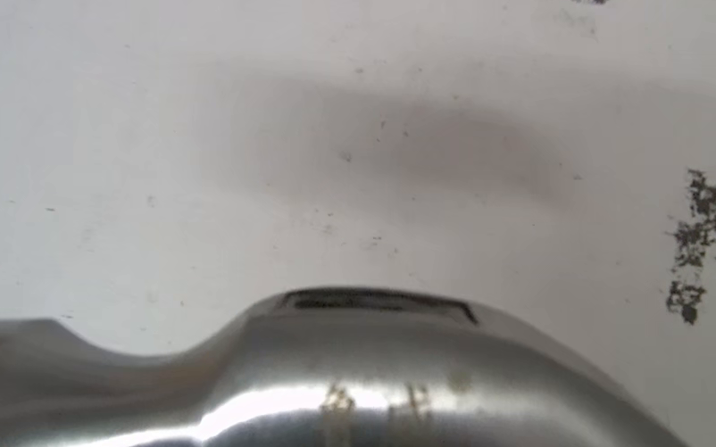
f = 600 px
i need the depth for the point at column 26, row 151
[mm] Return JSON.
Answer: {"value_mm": 199}
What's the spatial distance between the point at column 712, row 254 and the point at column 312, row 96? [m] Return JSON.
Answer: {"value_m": 0.14}
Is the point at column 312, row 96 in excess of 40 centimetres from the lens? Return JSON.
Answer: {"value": false}
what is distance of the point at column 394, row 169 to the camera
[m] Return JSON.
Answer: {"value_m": 0.20}
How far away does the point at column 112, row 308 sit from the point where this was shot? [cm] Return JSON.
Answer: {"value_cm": 19}
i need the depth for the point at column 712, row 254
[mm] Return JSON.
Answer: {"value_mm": 192}
